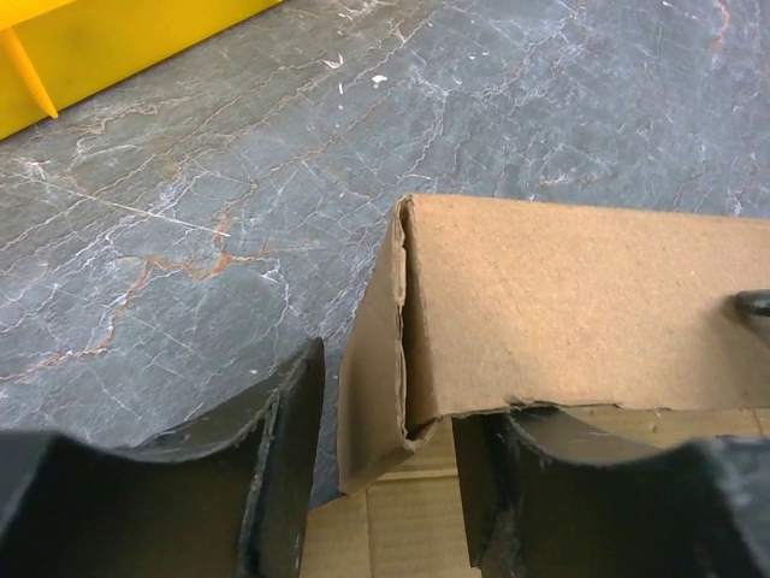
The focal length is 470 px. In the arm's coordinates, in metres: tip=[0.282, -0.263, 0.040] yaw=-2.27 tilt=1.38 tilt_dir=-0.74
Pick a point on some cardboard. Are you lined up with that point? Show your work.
Cardboard: at (501, 304)
Spot straight below the gripper: (385, 351)
Gap right in the image ≈ 0.013 m
Gap up in the image ≈ -0.011 m (measured in the arm's xy plane; from this camera angle, the point appears above the landing spot)
Image right, in the arm's axes = (cos(yaw), sin(yaw)) = (cos(-2.27), sin(-2.27)) = (-0.644, -0.765)
Image up, in the arm's axes = (-sin(yaw), cos(yaw)) = (0.765, -0.644)
Move = gap right · image right + gap up · image up = 0.013 · (-0.644, -0.765) + (-0.011) · (0.765, -0.644) = (-0.017, -0.003) m
Target = tip + move = (0.282, -0.263) + (-0.017, -0.003) = (0.265, -0.266) m
Distance to move = √((-0.017)² + (-0.003)²) = 0.017 m
Lined up (within 0.02 m)? 0.017 < 0.02, so yes
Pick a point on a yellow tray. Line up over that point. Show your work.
Yellow tray: at (65, 48)
Spot straight below the gripper: (385, 351)
Gap right in the image ≈ -0.121 m
Gap up in the image ≈ 0.107 m
Image right, in the arm's axes = (cos(yaw), sin(yaw)) = (cos(-2.27), sin(-2.27)) = (-0.644, -0.765)
Image up, in the arm's axes = (-sin(yaw), cos(yaw)) = (0.765, -0.644)
Move = gap right · image right + gap up · image up = -0.121 · (-0.644, -0.765) + 0.107 · (0.765, -0.644) = (0.160, 0.024) m
Target = tip + move = (0.282, -0.263) + (0.160, 0.024) = (0.442, -0.239) m
Distance to move = √(0.160² + 0.024²) = 0.162 m
Lined up to begin with (within 0.02 m)? 0.162 ≥ 0.02, so no
